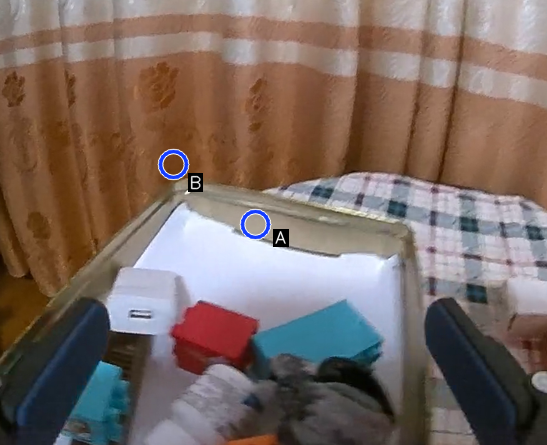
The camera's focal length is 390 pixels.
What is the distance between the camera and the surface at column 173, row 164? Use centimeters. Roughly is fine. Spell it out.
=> sixty-five centimetres
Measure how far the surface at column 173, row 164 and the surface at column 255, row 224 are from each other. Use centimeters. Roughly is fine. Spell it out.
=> thirty-nine centimetres
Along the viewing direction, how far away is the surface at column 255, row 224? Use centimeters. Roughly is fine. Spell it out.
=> thirty-two centimetres
